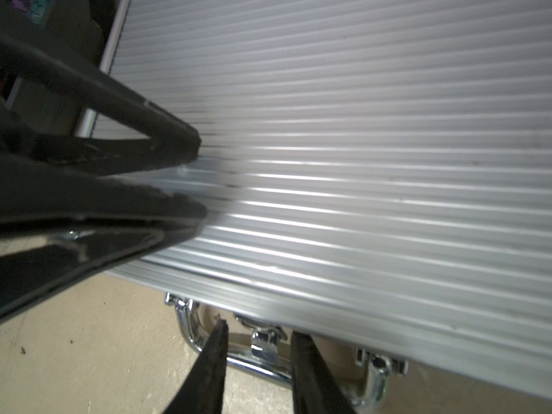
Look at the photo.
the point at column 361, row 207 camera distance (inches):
3.1
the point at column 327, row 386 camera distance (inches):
2.6
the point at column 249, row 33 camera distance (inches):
4.2
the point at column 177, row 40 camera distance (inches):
4.7
